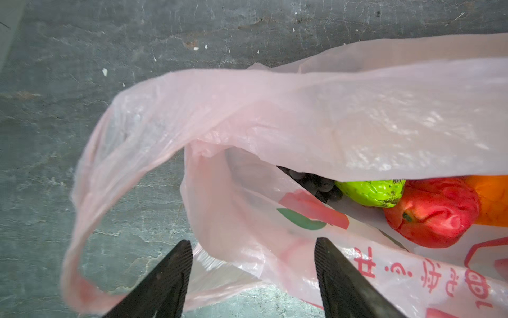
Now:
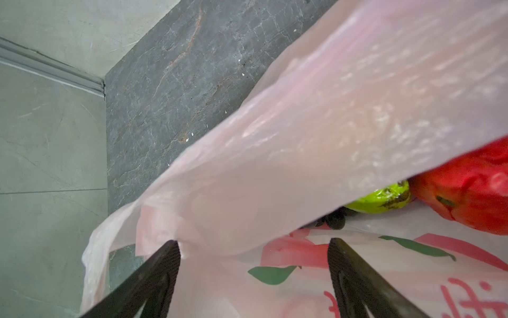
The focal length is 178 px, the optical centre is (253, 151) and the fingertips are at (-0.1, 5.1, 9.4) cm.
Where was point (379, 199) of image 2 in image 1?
[384, 195]
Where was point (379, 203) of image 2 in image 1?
[382, 198]
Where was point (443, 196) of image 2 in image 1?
[409, 213]
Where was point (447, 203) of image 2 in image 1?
[407, 218]
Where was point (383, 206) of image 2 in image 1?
[382, 201]
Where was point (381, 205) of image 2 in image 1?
[382, 200]
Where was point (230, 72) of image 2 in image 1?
[281, 17]
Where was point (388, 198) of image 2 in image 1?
[389, 198]
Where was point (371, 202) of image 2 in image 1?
[378, 195]
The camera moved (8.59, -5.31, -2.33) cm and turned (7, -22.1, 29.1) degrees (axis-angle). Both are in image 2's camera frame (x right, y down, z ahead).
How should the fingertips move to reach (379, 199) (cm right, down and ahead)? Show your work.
Match in image 1: (384, 195)
Lens distortion: small
With the camera's turn undone = (384, 195) rotated by (-7, 22.1, -29.1) degrees = (563, 114)
Parallax in x = 563 - 379 = 184 px
Pixels from centre = 563 - 253 = 310 px
Depth = (focal length · move right - pixels from centre · move ahead) / parallax = (178 · 8.59 - 310 · (-2.33)) / 184 = (1529.02 - (-722.3)) / 184 = 2251.32 / 184 = 12.2 cm
Right of the camera ≈ 8.6 cm
Down from the camera ≈ 3.1 cm
Offset = (right, down, depth) - fingertips = (8.6, 3.1, 12.2) - (-0.1, 5.1, 9.4) = (8.7, -2.0, 2.8) cm
Between the fingers? no
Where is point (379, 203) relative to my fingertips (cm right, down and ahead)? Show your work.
Match in image 1: (382, 198)
Lens distortion: small
With the camera's turn undone = (382, 198) rotated by (-7, 22.1, -29.1) degrees = (562, 120)
Parallax in x = 562 - 379 = 183 px
Pixels from centre = 562 - 253 = 309 px
Depth = (focal length · move right - pixels from centre · move ahead) / parallax = (178 · 8.59 - 309 · (-2.33)) / 183 = (1529.02 - (-719.97)) / 183 = 2248.99 / 183 = 12.3 cm
Right of the camera ≈ 8.7 cm
Down from the camera ≈ 3.4 cm
Offset = (right, down, depth) - fingertips = (8.7, 3.4, 12.3) - (-0.1, 5.1, 9.4) = (8.8, -1.7, 2.9) cm
Between the fingers? no
